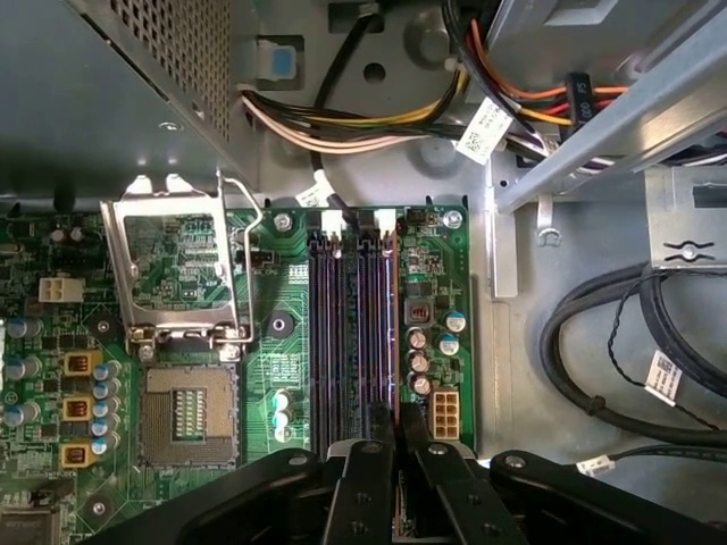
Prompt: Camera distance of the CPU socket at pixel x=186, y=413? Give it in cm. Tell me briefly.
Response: Close to 18.5 cm.

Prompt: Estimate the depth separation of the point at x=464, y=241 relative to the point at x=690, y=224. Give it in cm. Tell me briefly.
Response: Estimated 4.3 cm.

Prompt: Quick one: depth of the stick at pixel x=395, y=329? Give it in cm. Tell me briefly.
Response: 17.7 cm, roughly.

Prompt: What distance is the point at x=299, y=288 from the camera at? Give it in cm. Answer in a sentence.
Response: It's roughly 18.9 cm from the lens.

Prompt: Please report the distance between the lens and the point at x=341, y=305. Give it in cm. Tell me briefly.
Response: Around 18.3 cm.

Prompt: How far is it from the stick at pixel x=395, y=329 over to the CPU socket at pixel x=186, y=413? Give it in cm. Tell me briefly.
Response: About 9.3 cm.

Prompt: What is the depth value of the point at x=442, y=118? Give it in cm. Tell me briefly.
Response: Somewhere near 19.6 cm.

